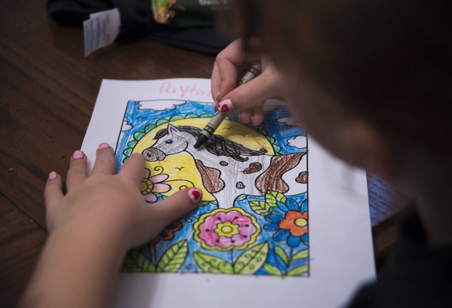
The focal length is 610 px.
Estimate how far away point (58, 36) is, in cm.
58.4
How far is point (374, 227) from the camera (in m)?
0.425
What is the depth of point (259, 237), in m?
0.420
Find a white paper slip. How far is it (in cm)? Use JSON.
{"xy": [101, 30], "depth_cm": 56.4}
